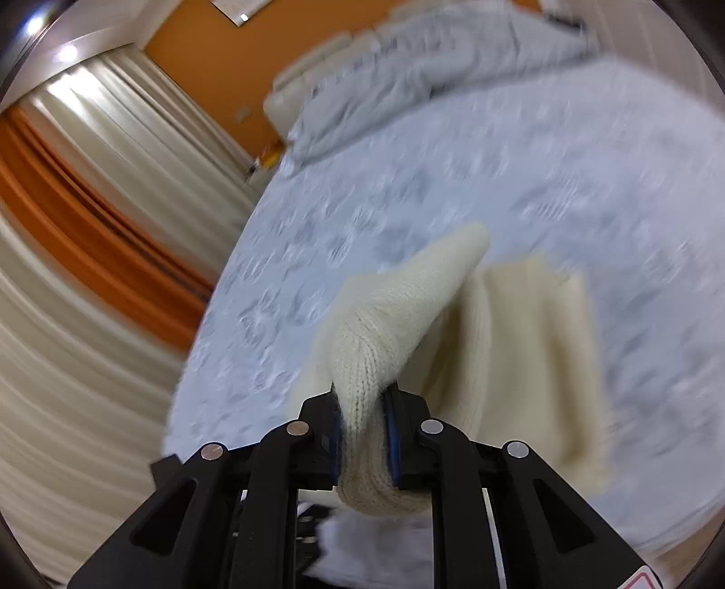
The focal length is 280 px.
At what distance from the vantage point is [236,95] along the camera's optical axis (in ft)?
5.33

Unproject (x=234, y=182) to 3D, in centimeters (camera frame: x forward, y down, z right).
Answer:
(183.1, -92.8, -97.4)

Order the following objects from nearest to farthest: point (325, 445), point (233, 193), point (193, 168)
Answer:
point (325, 445), point (193, 168), point (233, 193)

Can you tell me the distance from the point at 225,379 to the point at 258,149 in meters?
2.23

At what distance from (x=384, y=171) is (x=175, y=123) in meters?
1.92

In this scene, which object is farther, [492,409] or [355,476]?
[492,409]

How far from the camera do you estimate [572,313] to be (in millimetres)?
214

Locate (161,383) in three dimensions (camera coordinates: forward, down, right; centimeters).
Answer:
(110.0, 38.9, -100.3)

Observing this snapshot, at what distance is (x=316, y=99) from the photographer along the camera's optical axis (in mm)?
1184

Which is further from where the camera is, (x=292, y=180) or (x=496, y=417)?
(x=292, y=180)

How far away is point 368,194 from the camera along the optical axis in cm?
60.8

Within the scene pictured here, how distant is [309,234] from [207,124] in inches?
81.47

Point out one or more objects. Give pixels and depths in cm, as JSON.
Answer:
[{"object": "grey duvet", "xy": [431, 68], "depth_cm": 70.1}]

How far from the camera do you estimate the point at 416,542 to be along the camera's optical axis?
197 millimetres

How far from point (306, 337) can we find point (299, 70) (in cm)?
186.9

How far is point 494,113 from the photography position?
533 mm

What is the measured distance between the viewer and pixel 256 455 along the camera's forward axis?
6.7cm

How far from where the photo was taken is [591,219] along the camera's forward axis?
26.2 centimetres
